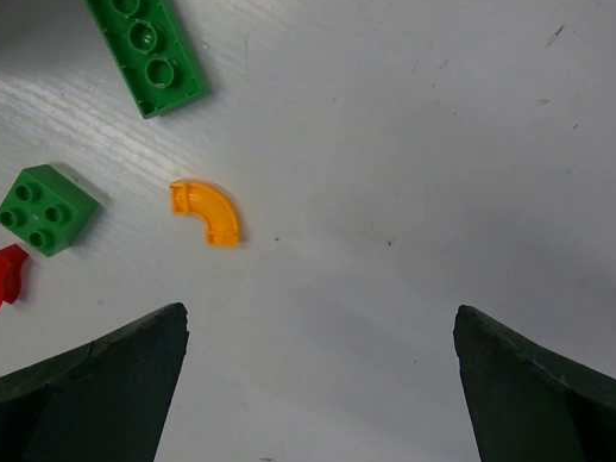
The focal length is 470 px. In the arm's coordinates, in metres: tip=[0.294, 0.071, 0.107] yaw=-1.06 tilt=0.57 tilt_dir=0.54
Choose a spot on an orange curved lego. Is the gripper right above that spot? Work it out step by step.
Orange curved lego: pixel (198, 199)
Where the gripper would land: (331, 235)
Error right in the image ≈ -0.066 m
Error up in the image ≈ 0.020 m
Image right, in the arm's axes = (cos(yaw), sin(yaw)) = (cos(-1.06), sin(-1.06)) = (0.489, -0.872)
Image up, in the arm's axes = (-sin(yaw), cos(yaw)) = (0.872, 0.489)
Move = error right * image right + error up * image up = -0.066 * (0.489, -0.872) + 0.020 * (0.872, 0.489) = (-0.015, 0.067) m
Goal = tip + move = (0.294, 0.071) + (-0.015, 0.067) = (0.279, 0.138) m
Length of the move = sqrt((-0.015)^2 + 0.067^2) = 0.069 m
Lined up (within 0.02 m)? 0.069 >= 0.02, so no
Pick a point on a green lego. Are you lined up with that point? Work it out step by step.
Green lego: pixel (137, 20)
Where the gripper would land: (331, 235)
Error right in the image ≈ -0.085 m
Error up in the image ≈ 0.102 m
Image right, in the arm's axes = (cos(yaw), sin(yaw)) = (cos(-1.06), sin(-1.06)) = (0.489, -0.872)
Image up, in the arm's axes = (-sin(yaw), cos(yaw)) = (0.872, 0.489)
Move = error right * image right + error up * image up = -0.085 * (0.489, -0.872) + 0.102 * (0.872, 0.489) = (0.047, 0.124) m
Goal = tip + move = (0.294, 0.071) + (0.047, 0.124) = (0.341, 0.195) m
Length of the move = sqrt(0.047^2 + 0.124^2) = 0.133 m
Lined up (within 0.02 m)? 0.133 >= 0.02, so no
